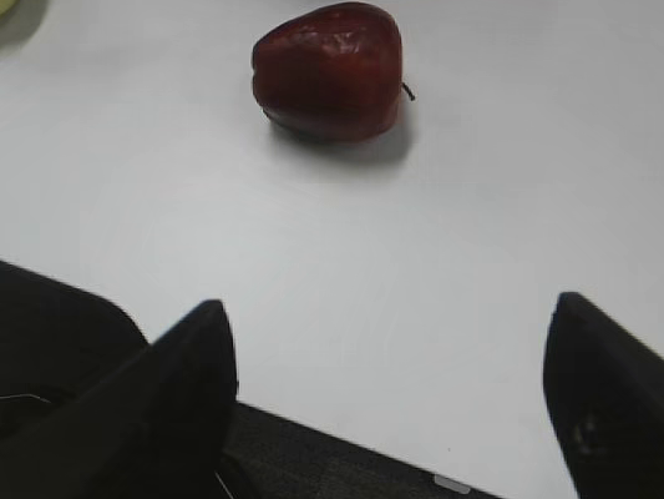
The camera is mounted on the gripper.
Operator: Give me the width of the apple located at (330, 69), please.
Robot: Roughly 7.3 centimetres.
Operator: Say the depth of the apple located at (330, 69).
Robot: About 27.7 centimetres from the camera.
